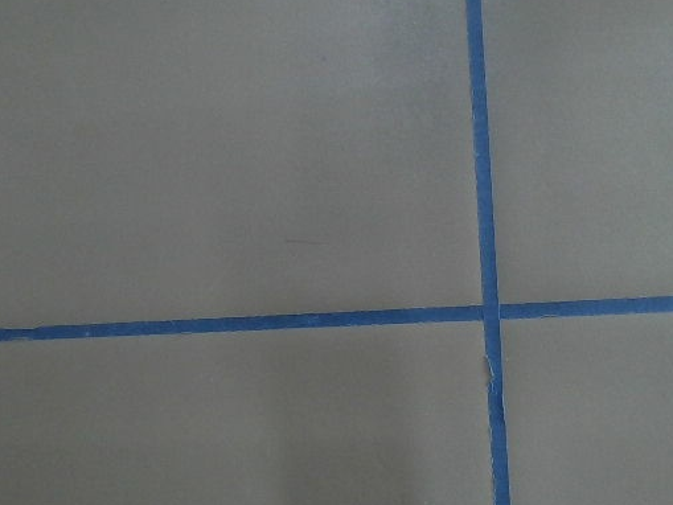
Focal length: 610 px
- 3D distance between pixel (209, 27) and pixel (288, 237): 16.9 centimeters
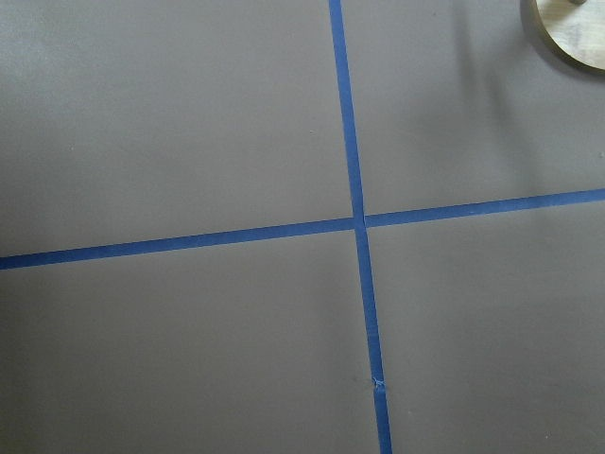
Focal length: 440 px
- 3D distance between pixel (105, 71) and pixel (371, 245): 25.7 centimeters
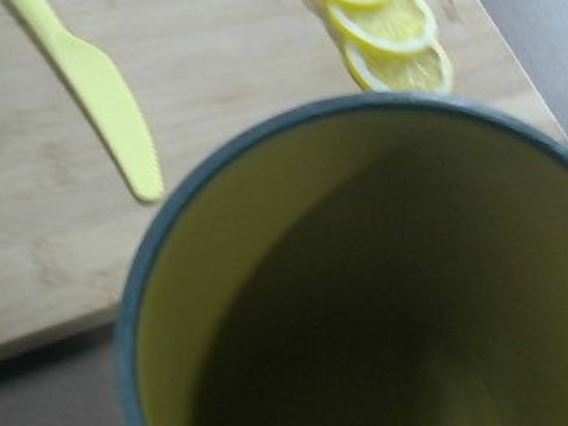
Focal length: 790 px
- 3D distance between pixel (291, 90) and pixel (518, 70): 13.1 centimeters
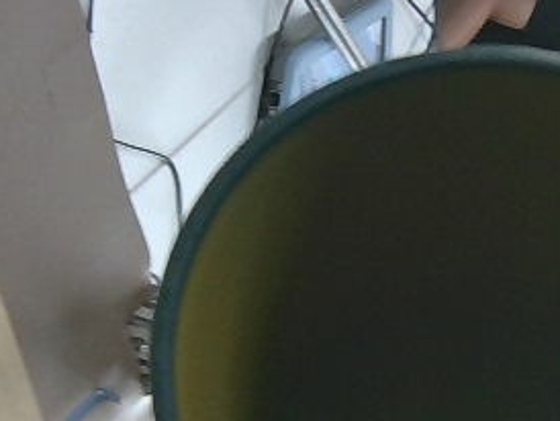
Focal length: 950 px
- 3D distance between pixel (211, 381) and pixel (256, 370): 1.6 centimeters
